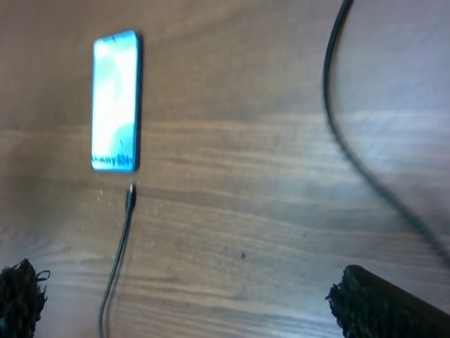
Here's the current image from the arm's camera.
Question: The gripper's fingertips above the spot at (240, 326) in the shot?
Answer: Yes.

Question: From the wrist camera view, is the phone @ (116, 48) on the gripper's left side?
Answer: Yes.

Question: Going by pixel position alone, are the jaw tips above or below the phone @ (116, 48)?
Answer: Below.

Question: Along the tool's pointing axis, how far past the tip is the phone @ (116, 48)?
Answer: Approx. 12.0in.

